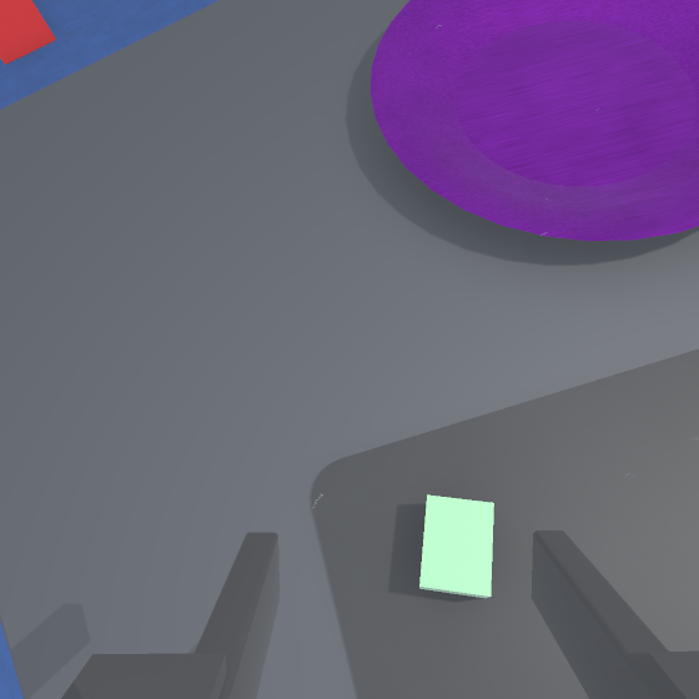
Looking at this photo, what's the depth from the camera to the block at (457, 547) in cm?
21.4cm

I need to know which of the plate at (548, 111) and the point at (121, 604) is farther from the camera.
The plate at (548, 111)

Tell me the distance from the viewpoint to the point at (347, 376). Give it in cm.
27.1cm

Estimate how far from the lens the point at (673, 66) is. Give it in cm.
32.7cm

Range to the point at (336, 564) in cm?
23.4cm

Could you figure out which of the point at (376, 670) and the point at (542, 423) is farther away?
The point at (542, 423)

